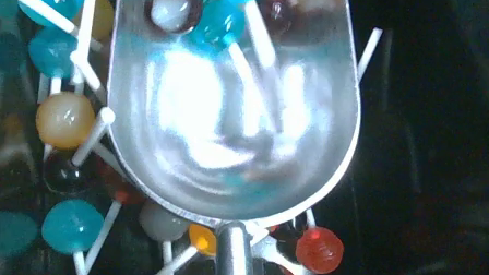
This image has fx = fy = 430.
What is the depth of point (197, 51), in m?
0.12
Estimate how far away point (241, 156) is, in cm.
11.1
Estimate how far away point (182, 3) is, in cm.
11.5
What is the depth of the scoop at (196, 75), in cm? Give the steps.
Real size ≈ 6.1 cm
Opposite edges: (110, 72), (356, 82)
Apparent size = √((356 − 110)² + (82 − 72)²) = 246 px
Distance from the camera = focal length × real size / apparent size = 430 × 6.1 / 246 = 10.7 cm
